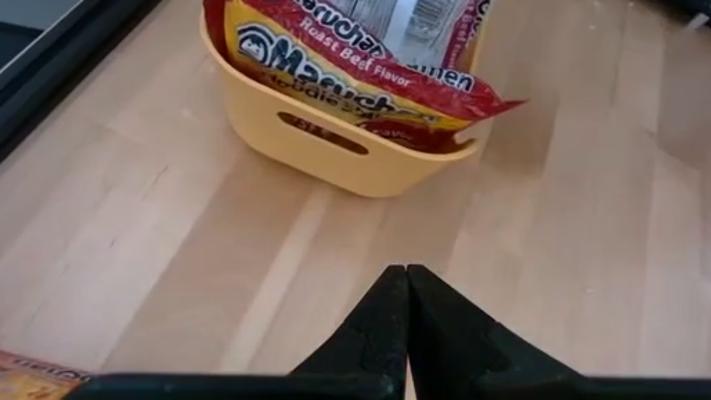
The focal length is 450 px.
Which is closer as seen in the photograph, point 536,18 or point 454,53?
point 454,53

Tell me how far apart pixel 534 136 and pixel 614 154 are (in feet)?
0.24

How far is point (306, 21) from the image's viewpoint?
0.19 m

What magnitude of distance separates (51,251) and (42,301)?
0.03 meters

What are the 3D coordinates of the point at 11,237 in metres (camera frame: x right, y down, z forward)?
(-0.170, 0.018, 0.220)

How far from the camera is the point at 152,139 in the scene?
261mm

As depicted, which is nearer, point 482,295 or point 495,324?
point 495,324

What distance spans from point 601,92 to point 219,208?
331 millimetres

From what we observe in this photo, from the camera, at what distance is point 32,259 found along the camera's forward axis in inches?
8.61

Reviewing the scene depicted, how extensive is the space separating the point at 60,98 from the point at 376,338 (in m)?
0.27

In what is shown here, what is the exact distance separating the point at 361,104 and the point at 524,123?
0.19m

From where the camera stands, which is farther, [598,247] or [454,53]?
[598,247]

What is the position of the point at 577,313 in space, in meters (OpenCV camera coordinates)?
(0.144, 0.073, 0.286)

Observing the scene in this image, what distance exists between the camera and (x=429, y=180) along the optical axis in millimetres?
299

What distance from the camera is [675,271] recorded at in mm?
321

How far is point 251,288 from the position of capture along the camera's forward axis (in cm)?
24.0

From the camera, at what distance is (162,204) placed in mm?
247

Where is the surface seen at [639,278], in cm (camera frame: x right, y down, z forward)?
(20.1, 5.6, 31.0)

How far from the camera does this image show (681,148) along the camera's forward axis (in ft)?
1.25

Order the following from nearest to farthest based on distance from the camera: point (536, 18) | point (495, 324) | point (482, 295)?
point (495, 324)
point (482, 295)
point (536, 18)

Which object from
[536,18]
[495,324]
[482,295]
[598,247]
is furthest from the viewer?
[536,18]

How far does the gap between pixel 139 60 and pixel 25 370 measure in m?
0.19

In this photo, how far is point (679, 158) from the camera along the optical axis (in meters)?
0.37
